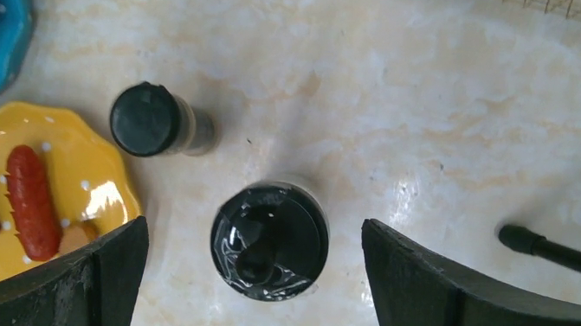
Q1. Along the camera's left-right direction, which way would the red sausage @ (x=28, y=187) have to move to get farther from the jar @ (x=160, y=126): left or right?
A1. left

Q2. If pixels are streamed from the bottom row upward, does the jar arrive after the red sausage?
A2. yes

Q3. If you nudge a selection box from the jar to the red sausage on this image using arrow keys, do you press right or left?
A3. left

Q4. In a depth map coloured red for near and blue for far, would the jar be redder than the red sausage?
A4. yes

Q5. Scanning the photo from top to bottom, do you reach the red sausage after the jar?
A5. yes

